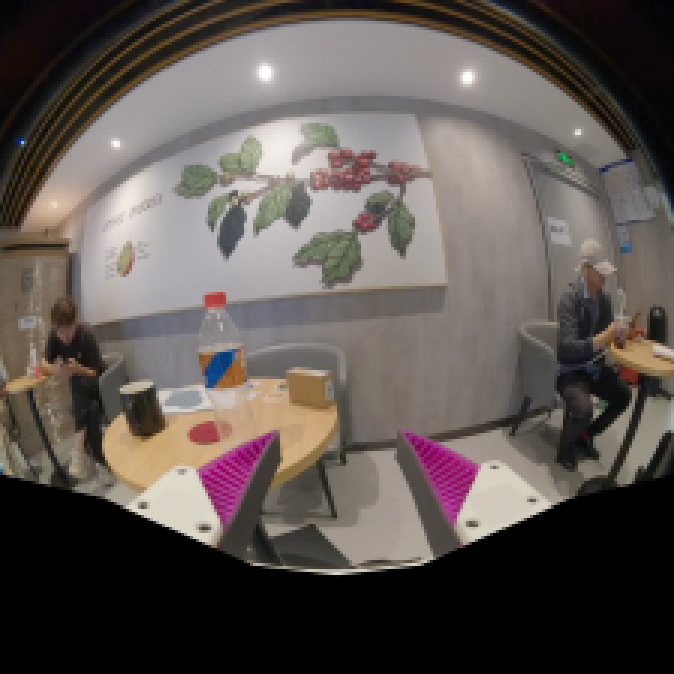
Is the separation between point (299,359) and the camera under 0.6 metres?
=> nope
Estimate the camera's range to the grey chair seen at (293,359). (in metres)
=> That's 1.394 metres.
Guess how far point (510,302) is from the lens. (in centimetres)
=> That's 147.0 centimetres.
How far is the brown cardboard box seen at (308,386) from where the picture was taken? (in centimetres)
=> Looks like 55.4 centimetres.
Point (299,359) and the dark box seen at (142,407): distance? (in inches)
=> Estimated: 39.8 inches.
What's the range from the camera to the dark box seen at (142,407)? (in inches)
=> About 15.3 inches from the camera.
